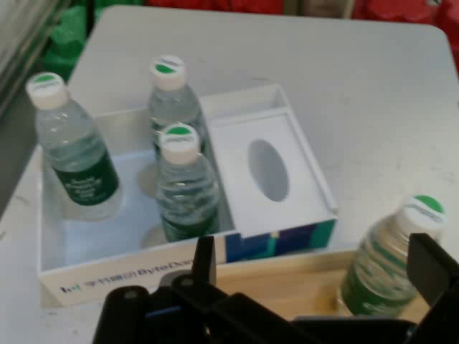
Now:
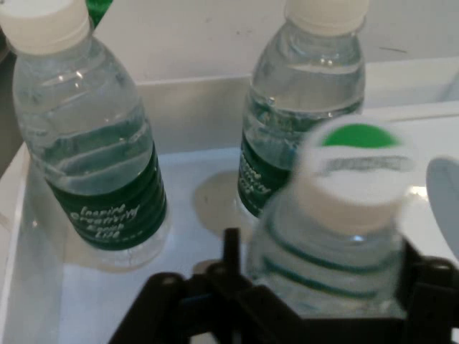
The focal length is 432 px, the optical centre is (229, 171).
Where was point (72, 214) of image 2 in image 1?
[66, 185]
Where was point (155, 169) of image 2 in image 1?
[108, 159]
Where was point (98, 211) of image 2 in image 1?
[80, 181]
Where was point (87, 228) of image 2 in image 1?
[75, 192]
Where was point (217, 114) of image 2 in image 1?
[144, 128]
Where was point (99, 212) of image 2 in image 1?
[81, 181]
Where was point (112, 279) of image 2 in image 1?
[92, 225]
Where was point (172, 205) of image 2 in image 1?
[124, 183]
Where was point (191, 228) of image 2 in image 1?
[135, 195]
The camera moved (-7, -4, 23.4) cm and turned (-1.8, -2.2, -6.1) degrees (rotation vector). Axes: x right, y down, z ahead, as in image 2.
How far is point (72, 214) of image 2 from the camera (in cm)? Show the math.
In image 1: (66, 185)
Lens distortion: small
With the camera's turn undone = (66, 185) rotated by (1.8, 2.2, 6.1) degrees = (85, 155)
Parallax in y = 155 - 214 = -59 px
Pixels from centre = 155 - 171 = -16 px
Depth = (focal length × move down - pixels from centre × move ahead) / parallax = (432 × (-4) - (-16) × 23.4) / (-59) = (-1728 - (-374.4)) / (-59) = -1353.6 / (-59) = 22.9 cm
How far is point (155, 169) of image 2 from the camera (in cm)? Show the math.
In image 1: (108, 159)
Lens distortion: small
With the camera's turn undone = (108, 159) rotated by (1.8, 2.2, 6.1) degrees = (128, 134)
Parallax in y = 134 - 169 = -35 px
Pixels from centre = 134 - 171 = -37 px
Depth = (focal length × move down - pixels from centre × move ahead) / parallax = (432 × (-4) - (-37) × 23.4) / (-35) = (-1728 - (-865.8)) / (-35) = -862.2 / (-35) = 24.6 cm
